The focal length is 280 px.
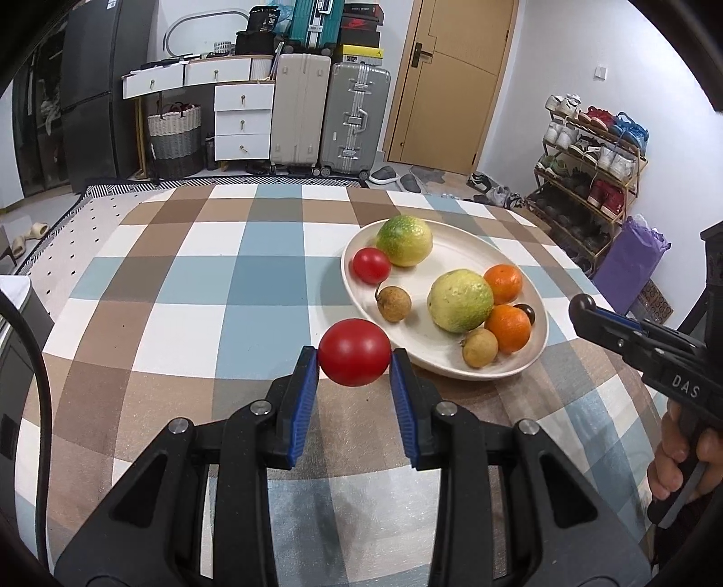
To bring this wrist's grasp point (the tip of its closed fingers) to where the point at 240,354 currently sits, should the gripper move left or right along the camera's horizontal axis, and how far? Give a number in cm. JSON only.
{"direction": "left", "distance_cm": 7.6}

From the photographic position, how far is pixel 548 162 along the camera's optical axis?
4.145 feet

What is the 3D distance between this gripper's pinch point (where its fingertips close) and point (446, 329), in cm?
9.8

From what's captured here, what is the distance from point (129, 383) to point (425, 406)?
0.181 meters

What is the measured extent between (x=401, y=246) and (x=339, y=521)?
0.210 metres

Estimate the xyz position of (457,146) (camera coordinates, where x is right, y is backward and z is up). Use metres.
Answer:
(0.905, -2.090, 1.185)

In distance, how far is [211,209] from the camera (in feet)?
0.997

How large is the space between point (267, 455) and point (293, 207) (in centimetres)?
30.6

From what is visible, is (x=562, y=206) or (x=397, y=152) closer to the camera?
(x=562, y=206)

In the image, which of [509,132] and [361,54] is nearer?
[361,54]

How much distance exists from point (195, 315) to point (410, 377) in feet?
0.547

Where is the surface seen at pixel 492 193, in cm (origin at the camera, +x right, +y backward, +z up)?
(101.2, -177.2, 65.1)

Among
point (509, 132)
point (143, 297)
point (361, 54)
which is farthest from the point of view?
point (509, 132)

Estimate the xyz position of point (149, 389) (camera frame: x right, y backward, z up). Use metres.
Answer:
(-0.131, -0.133, -0.068)

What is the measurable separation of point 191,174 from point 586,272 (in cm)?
235.9

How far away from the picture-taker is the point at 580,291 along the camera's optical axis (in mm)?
311

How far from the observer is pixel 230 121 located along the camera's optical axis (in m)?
1.272

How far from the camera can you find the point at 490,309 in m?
0.190

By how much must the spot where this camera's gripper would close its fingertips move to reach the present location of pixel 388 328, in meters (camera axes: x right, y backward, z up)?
(0.027, -0.075, 0.000)

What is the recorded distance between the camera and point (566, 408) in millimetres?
166

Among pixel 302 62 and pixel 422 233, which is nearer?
pixel 422 233

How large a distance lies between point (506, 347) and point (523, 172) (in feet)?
7.110

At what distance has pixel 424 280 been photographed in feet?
0.845

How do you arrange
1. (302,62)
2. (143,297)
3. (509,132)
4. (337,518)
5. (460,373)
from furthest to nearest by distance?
(509,132) > (302,62) > (143,297) > (460,373) > (337,518)

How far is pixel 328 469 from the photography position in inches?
4.93

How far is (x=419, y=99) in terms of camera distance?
1.772 metres

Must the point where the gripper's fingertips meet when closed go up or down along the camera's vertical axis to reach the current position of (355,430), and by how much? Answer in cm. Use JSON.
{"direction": "down", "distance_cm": 5.1}
